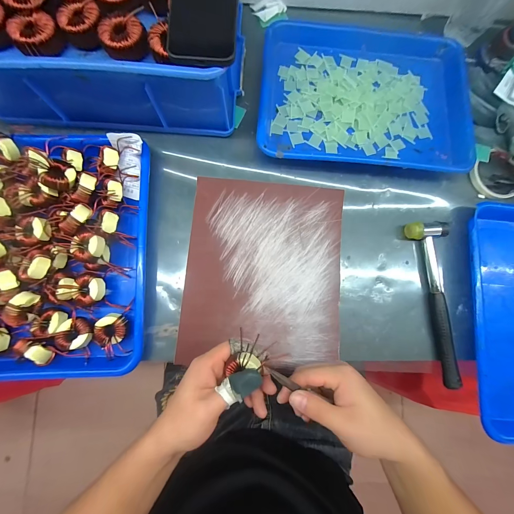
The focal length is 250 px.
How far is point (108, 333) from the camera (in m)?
0.322
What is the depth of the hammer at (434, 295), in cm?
36.9
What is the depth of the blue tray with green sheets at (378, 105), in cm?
40.1
